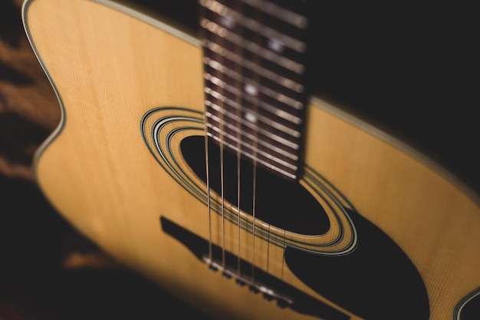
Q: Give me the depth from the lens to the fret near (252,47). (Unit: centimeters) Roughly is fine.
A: 37 cm.
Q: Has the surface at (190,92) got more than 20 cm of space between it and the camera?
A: Yes.
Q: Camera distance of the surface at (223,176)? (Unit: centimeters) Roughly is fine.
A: 47 cm.
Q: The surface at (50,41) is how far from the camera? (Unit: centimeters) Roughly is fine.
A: 44 cm.
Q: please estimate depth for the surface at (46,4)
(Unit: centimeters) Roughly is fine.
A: 42 cm.
